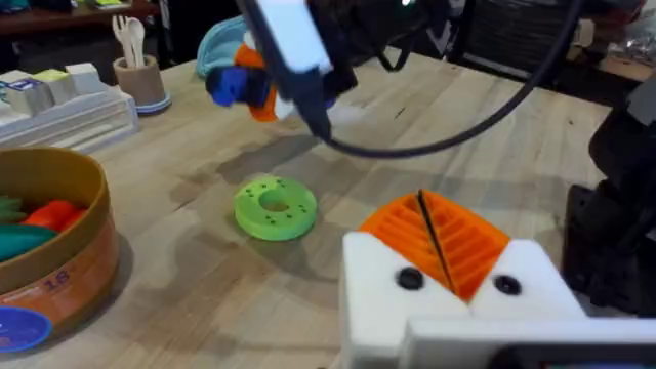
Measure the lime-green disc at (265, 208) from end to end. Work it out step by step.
True span ≈ 8.5 cm
Endpoints: (235, 208), (316, 208)
Span in pixels = 316 − 235 = 81 px
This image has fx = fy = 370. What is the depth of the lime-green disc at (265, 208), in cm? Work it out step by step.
Depth = focal length × true span / span in pixels = 370 × 8.5 / 81 = 38.8 cm
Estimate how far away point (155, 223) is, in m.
0.39
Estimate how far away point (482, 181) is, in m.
0.51
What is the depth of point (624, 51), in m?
1.44
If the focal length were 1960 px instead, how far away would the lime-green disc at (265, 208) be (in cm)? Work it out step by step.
Depth = focal length × true span / span in pixels = 1960 × 8.5 / 81 = 205.7 cm
